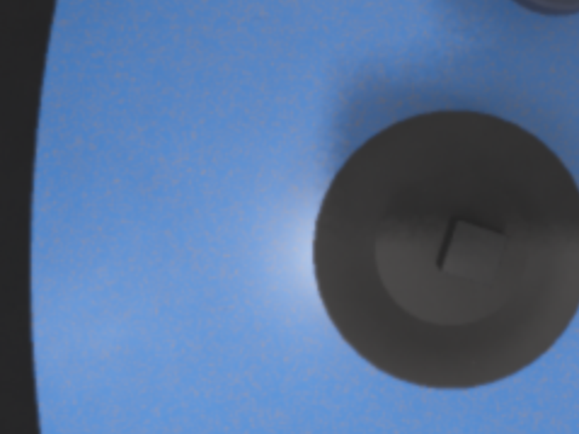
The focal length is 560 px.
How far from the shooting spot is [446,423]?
14.34 inches

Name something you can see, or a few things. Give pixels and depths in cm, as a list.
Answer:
- plate (405, 233): 35.4 cm

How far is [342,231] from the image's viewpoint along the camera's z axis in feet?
1.149

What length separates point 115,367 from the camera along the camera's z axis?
402 millimetres

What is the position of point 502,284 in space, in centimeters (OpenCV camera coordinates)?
(14.1, 4.3, 34.6)

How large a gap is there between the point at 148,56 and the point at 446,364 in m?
0.295

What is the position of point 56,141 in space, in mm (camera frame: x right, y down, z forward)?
(-176, -60, 394)

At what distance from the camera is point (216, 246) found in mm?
380

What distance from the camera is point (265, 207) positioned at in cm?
37.2

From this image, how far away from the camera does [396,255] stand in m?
0.356

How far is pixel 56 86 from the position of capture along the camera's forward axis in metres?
0.391

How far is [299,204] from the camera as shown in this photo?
368 mm
